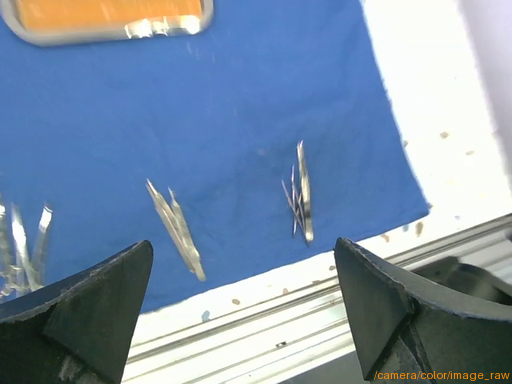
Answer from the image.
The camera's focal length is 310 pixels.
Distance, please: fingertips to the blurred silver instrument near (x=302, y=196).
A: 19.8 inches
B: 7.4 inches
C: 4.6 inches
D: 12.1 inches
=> D
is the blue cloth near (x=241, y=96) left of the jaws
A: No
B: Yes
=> B
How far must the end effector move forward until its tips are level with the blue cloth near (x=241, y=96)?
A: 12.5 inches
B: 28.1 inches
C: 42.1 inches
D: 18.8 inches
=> A
